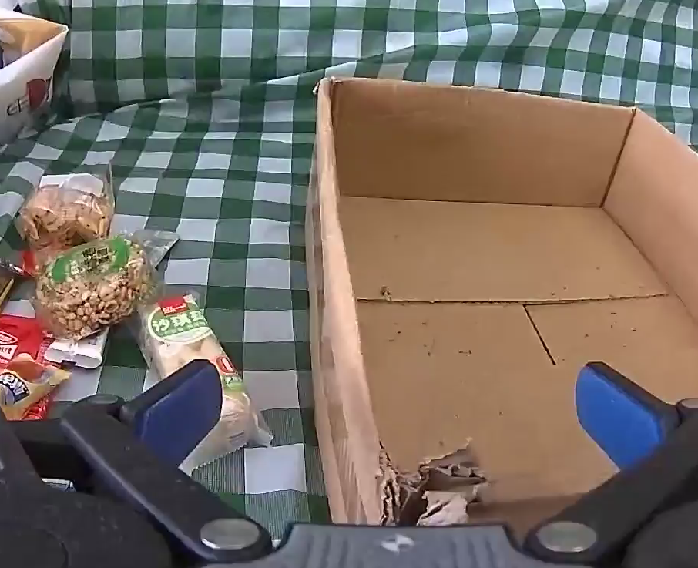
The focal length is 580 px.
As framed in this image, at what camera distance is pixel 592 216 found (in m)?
0.486

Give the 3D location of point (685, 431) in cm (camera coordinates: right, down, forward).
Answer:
(5.5, 2.6, 8.1)

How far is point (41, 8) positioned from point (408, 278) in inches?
19.73

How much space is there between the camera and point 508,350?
0.347 meters

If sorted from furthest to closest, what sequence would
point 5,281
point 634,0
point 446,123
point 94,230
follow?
point 634,0, point 446,123, point 94,230, point 5,281

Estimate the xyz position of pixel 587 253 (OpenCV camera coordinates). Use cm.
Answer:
(19.3, -2.3, 43.7)

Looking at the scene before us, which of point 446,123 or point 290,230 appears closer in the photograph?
point 446,123

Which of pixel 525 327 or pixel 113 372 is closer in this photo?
pixel 113 372

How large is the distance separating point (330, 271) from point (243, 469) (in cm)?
13.1

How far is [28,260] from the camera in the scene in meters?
0.386

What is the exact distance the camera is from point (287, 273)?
0.436 meters

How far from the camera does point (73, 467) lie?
0.084m

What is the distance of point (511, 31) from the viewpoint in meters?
0.593

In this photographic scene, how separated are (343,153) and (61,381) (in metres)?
0.273

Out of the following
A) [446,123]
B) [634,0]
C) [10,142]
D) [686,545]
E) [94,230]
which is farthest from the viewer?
[634,0]

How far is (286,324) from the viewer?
0.391 metres

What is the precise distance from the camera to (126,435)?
0.085 metres

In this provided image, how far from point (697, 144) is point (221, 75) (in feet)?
2.147

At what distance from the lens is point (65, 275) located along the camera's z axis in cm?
34.3

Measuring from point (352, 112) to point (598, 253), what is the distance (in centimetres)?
23.0

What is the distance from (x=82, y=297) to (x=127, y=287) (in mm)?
30

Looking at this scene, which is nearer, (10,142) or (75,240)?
(75,240)

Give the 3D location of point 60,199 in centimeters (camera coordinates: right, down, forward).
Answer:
(-22.3, -6.0, 39.7)
